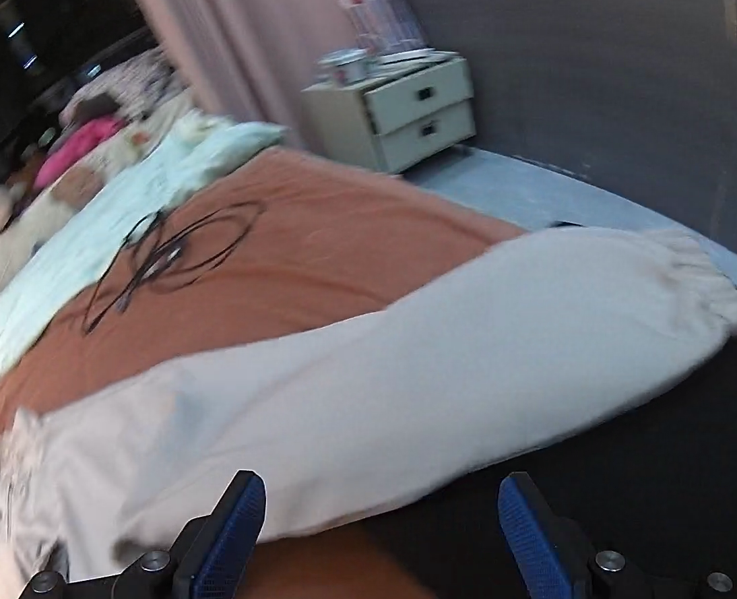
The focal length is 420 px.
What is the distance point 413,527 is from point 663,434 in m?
0.144

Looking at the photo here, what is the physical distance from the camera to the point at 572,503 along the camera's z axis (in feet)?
0.530

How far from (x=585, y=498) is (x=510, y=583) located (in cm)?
5.5

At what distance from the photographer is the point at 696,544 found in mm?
129

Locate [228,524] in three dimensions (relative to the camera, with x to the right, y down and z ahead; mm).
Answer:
(-33, 51, 82)

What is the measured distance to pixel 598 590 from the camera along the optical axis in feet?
0.182

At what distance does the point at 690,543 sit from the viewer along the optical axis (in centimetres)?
13.0

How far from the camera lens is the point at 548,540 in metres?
0.070

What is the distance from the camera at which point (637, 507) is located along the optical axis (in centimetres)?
15.3

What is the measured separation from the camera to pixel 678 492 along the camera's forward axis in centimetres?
14.8

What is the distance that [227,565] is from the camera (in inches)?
2.96

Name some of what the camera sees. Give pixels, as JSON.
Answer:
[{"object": "bedside drawers", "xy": [407, 112]}]

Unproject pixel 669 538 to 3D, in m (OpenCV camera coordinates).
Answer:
(0.150, 0.111, 0.137)

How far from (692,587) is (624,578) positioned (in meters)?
0.018

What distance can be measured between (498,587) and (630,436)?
0.102 metres
